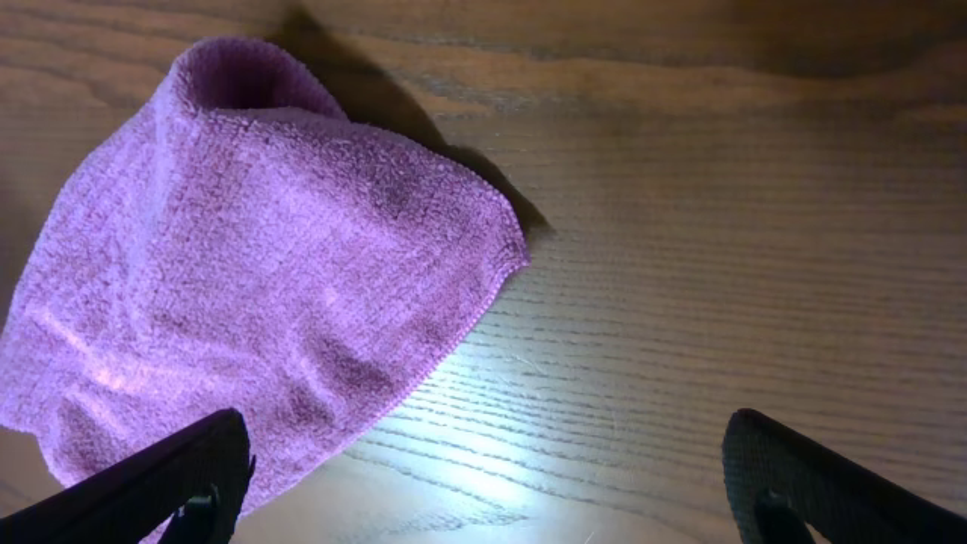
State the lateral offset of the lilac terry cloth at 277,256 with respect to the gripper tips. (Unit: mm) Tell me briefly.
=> Maybe 84 millimetres left.
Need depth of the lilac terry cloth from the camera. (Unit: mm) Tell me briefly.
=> Somewhere near 203 millimetres.
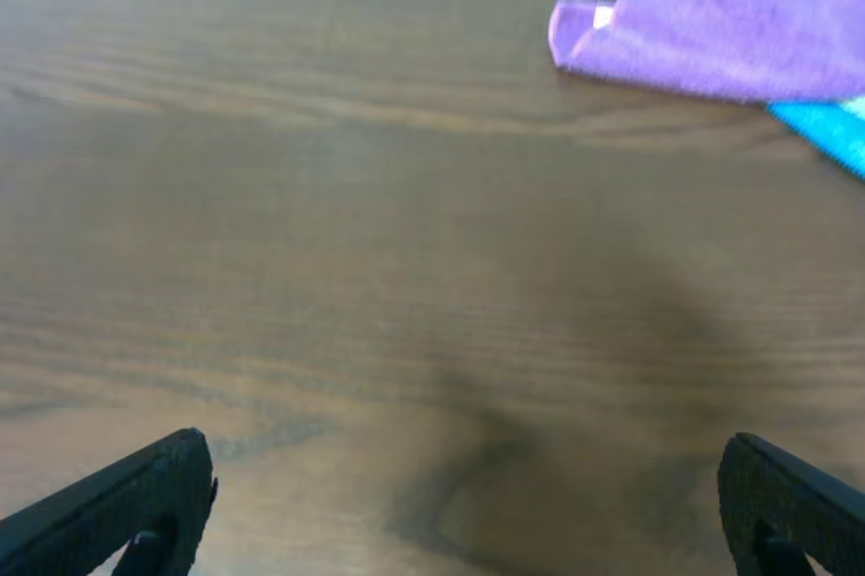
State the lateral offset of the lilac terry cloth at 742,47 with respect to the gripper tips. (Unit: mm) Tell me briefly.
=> Maybe 173 millimetres right.
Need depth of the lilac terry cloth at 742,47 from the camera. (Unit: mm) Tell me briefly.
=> Somewhere near 320 millimetres.
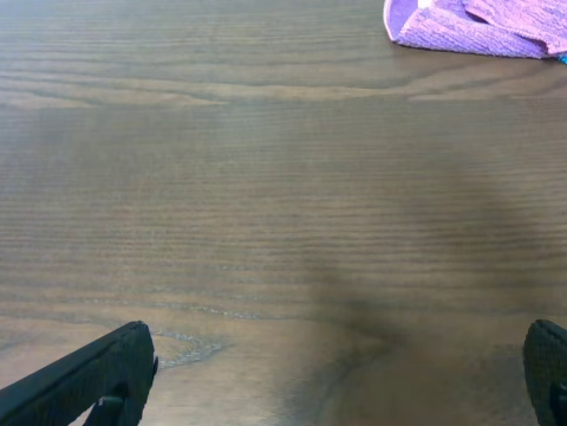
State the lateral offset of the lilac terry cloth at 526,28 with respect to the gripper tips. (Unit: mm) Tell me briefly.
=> Maybe 148 millimetres right.
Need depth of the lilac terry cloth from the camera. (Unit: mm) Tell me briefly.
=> Somewhere near 293 millimetres.
